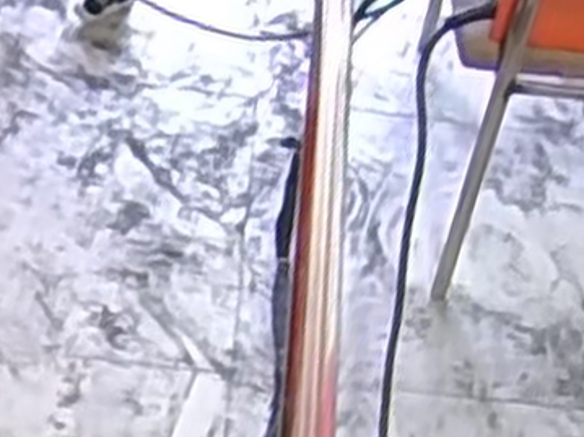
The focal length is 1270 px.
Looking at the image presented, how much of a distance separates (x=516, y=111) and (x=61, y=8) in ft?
2.692

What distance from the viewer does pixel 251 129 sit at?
6.763 feet

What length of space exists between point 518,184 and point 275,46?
48.4cm

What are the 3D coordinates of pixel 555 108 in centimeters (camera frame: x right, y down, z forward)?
(41.9, -17.6, 201.7)

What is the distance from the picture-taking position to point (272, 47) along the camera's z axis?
2.190 metres

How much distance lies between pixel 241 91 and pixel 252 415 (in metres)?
0.643

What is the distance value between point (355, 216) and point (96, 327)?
1.444ft

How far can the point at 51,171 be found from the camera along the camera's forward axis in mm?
1991

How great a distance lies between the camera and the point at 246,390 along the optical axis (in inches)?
69.08

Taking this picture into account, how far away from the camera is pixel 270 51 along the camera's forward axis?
7.157ft

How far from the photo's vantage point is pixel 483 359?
5.854ft

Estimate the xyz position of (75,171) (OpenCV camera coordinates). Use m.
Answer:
(-0.334, -0.072, 1.984)

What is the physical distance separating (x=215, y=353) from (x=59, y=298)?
253 mm

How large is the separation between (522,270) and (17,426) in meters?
0.770

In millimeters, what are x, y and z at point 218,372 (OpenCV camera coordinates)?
(-102, 215, 1767)

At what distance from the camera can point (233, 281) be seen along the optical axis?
1875mm

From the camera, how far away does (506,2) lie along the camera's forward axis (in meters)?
1.546

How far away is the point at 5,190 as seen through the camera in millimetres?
1995
